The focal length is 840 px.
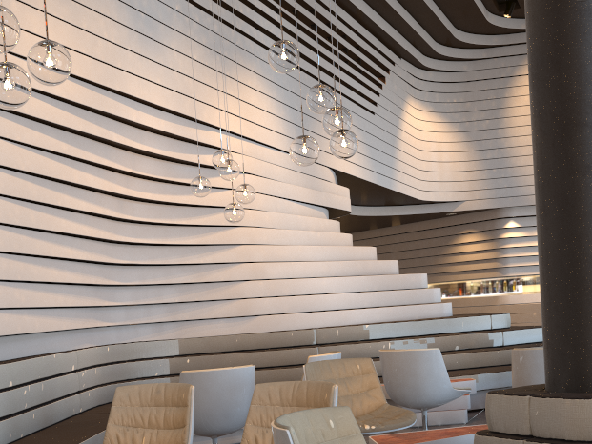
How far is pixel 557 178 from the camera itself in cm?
361

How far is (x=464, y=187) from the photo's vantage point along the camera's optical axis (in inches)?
620

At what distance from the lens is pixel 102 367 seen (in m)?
7.45

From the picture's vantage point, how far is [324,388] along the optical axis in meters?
4.15

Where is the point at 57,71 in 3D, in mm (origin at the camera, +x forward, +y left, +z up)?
(3280, 906, 564)

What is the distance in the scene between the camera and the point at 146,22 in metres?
7.10

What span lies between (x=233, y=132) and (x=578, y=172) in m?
5.23

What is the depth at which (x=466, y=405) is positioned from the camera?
293 inches

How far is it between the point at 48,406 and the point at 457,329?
485cm

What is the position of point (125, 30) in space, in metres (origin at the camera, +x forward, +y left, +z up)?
(6.79, 1.33, 1.48)

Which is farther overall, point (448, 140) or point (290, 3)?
point (448, 140)

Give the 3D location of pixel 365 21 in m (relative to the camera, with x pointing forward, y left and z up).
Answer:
(12.80, -1.01, 2.89)

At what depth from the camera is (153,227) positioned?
7697mm

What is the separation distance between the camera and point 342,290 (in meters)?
9.14

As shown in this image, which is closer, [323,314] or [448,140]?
[323,314]

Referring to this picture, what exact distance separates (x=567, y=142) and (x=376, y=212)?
1201 cm

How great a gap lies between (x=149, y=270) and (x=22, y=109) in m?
2.55

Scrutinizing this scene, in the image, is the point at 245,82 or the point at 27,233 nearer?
the point at 27,233

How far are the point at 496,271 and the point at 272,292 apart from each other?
8.78m

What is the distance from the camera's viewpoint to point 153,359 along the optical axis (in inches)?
314

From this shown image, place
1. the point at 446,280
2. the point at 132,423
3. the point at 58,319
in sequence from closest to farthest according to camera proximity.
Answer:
1. the point at 132,423
2. the point at 58,319
3. the point at 446,280

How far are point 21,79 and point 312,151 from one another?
1.90 meters

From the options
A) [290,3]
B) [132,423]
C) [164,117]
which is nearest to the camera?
[132,423]
